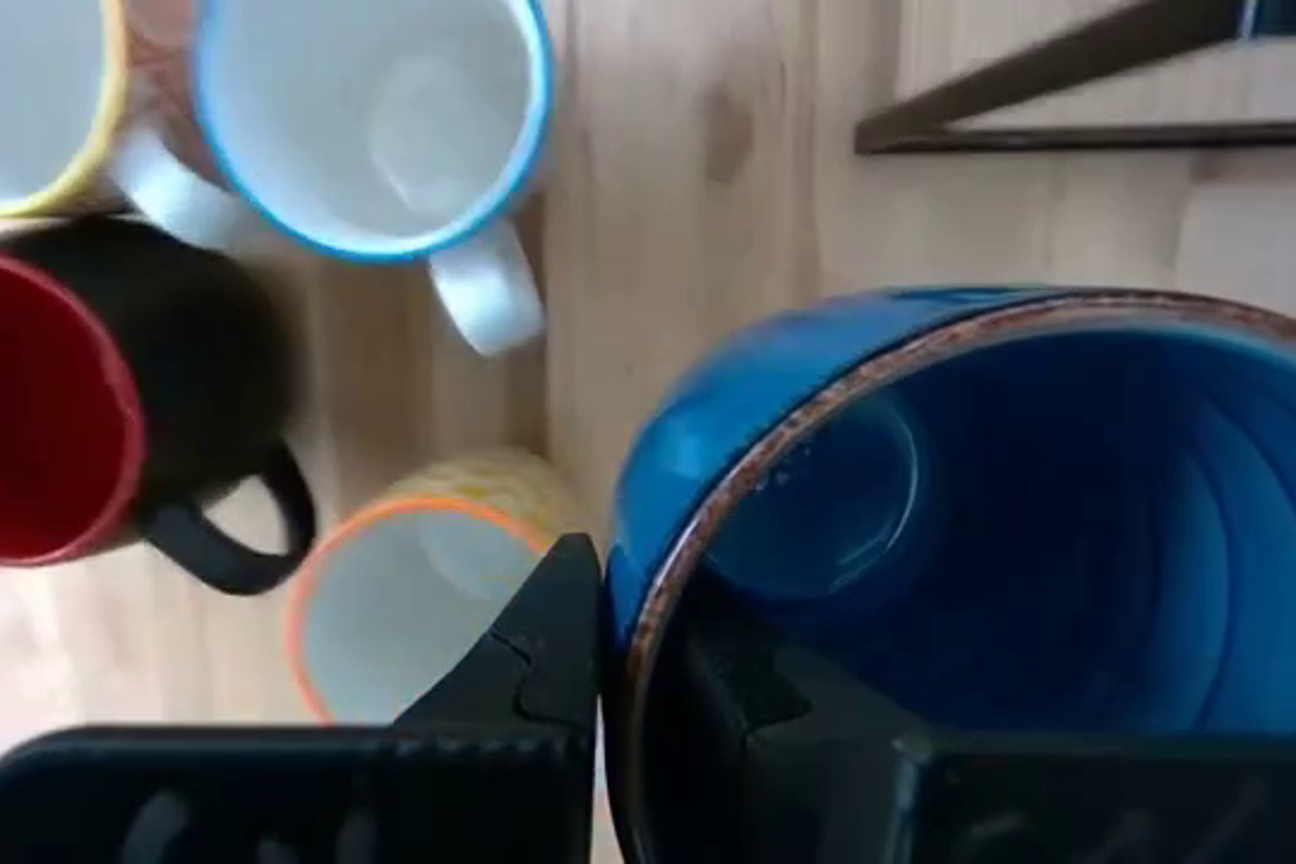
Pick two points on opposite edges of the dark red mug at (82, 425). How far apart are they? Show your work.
Actual span ≈ 10.0 cm
Opposite edges: (65, 560), (109, 217)
Span in the image = √((109 - 65)² + (560 - 217)²) = 346 px
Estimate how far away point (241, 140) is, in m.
0.187
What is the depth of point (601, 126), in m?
0.276
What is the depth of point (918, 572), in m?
0.146
